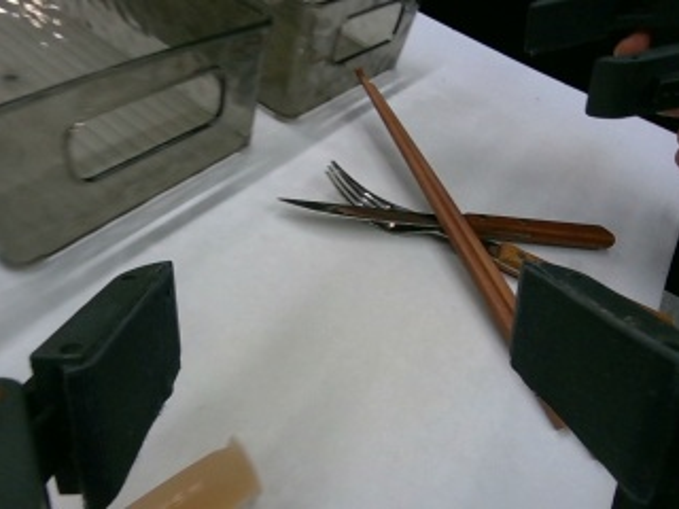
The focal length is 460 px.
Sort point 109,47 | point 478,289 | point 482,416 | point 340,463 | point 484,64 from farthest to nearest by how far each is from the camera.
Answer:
point 484,64 > point 109,47 > point 478,289 > point 482,416 > point 340,463

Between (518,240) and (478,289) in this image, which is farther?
(518,240)

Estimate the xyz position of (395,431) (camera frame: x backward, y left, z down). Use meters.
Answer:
(-0.182, -0.022, 0.069)

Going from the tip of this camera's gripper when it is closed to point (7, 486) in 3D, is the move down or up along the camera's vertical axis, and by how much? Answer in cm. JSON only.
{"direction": "down", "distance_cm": 1.7}

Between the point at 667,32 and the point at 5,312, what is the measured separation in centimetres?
32.7

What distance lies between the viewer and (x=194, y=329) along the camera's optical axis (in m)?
0.19

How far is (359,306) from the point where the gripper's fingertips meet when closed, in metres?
0.11

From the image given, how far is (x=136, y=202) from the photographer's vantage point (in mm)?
217

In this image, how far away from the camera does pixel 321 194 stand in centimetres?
26.4

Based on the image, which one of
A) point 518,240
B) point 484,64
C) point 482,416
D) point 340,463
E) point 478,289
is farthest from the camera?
point 484,64

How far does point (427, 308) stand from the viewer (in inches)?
8.97

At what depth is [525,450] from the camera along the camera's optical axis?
0.627 feet

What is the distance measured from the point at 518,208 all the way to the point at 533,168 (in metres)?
0.06

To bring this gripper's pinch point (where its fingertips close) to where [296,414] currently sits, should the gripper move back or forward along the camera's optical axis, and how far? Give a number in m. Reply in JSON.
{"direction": "forward", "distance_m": 0.063}

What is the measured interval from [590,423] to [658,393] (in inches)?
0.60

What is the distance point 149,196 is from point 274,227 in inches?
2.53

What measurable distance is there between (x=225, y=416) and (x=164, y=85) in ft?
0.45

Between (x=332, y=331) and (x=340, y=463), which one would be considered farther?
(x=332, y=331)

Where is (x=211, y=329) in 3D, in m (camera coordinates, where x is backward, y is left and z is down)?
(-0.190, 0.054, 0.032)

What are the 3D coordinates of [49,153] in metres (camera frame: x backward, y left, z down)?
(-0.159, 0.106, -0.037)

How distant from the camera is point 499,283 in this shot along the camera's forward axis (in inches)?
9.10

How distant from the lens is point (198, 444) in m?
0.16

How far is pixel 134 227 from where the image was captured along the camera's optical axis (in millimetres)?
214

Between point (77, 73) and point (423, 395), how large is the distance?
279 mm

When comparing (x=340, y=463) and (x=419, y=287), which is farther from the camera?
(x=419, y=287)

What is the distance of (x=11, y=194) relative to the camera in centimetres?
15.6

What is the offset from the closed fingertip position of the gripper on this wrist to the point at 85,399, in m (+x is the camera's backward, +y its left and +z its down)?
(0.053, 0.037, 0.013)
